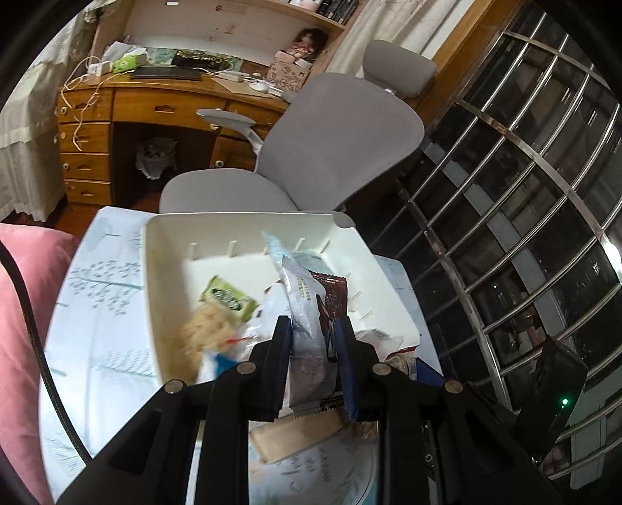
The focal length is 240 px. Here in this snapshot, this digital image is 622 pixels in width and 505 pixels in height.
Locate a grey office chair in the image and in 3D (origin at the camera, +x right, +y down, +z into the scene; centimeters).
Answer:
(331,148), at (6.2, -34.2, 65.2)

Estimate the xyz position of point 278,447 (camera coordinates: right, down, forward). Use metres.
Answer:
(-0.035, 0.205, 0.208)

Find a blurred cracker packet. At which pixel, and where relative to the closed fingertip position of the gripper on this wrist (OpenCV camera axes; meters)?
[206, 334], offset (-0.114, 0.044, 0.110)

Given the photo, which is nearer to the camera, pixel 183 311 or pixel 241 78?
pixel 183 311

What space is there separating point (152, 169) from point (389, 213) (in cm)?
121.4

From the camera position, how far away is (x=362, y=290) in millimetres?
388

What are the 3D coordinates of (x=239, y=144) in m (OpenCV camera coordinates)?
(-0.285, -0.482, 0.859)

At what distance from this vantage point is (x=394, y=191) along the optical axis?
79.0cm

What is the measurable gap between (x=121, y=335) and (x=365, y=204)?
0.84 meters

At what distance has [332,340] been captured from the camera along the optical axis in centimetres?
11.7

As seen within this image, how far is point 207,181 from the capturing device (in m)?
0.73

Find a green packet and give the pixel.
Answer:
(229, 297)

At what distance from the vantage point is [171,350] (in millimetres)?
211

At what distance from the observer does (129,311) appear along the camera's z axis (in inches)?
9.34

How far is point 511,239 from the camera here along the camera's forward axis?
1.395 feet

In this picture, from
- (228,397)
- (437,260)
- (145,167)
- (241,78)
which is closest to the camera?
(228,397)

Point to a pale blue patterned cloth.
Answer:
[105,311]

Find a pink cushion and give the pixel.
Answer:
(48, 269)

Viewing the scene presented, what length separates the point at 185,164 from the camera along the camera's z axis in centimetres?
122.6

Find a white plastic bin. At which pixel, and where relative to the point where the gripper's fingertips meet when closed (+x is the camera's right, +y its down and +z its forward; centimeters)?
(163,272), offset (-20.0, -2.3, 15.5)

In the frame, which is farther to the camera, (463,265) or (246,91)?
(246,91)

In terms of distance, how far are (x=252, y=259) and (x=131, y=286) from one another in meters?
0.19

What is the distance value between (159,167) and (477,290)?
4.923ft
